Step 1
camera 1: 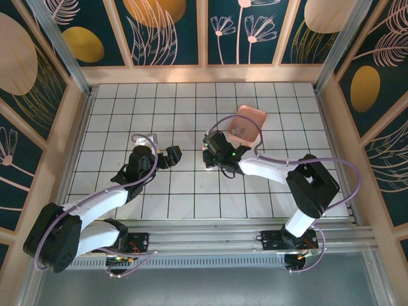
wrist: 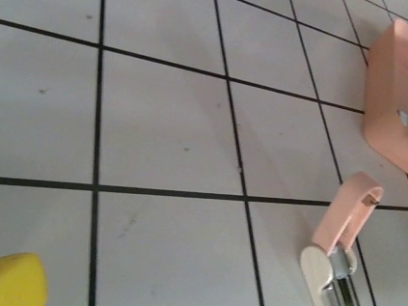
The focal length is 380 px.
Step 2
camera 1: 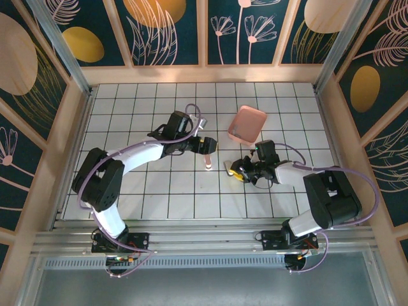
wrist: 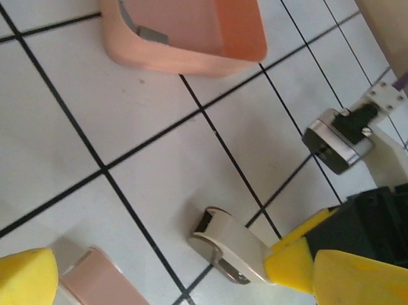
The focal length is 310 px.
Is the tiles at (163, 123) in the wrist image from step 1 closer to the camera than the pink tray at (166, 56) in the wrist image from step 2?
no
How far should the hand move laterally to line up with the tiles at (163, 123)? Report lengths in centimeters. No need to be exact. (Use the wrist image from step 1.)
4 to the left
